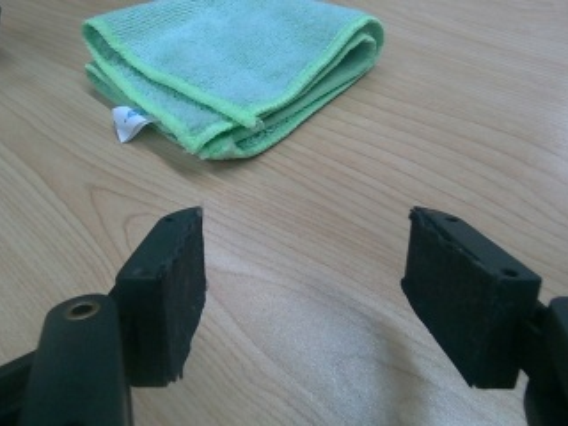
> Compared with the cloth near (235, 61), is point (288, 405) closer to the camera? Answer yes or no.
yes
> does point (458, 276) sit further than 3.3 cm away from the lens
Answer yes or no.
yes
